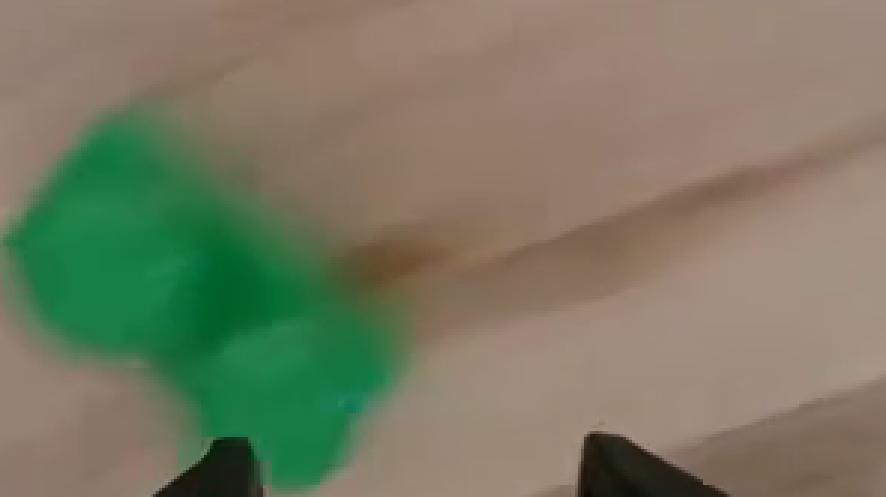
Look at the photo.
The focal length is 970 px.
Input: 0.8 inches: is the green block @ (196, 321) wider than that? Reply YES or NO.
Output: YES
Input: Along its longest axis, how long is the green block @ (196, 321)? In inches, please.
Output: 2.9
